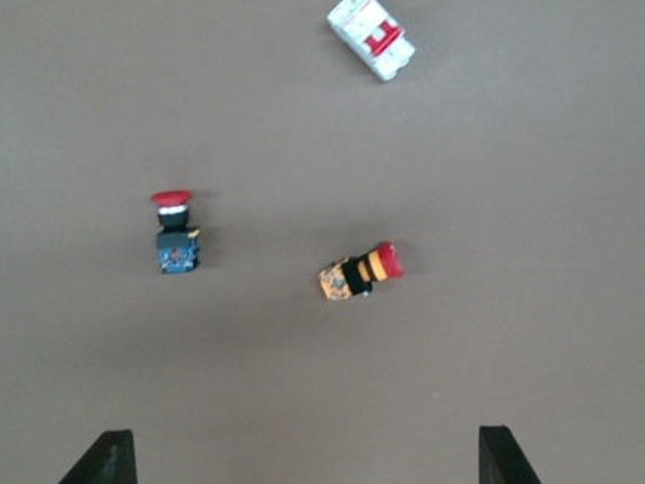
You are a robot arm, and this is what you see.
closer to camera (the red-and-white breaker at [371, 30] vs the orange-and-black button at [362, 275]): red-and-white breaker
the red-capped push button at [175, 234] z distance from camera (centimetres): 56.5
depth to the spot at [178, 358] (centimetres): 62.0
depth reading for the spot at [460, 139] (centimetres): 56.0
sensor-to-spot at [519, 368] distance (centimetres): 59.8
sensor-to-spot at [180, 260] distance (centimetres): 57.0
